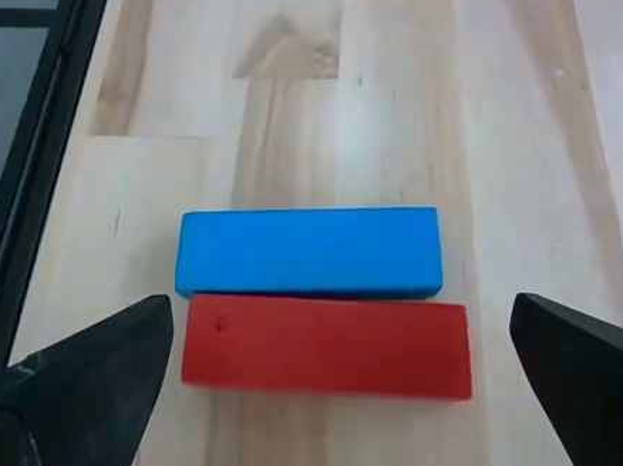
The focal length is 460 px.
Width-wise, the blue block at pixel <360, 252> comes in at 0.025 metres.
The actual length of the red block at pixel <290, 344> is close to 0.075 metres.
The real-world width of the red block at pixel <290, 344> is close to 0.024 metres.
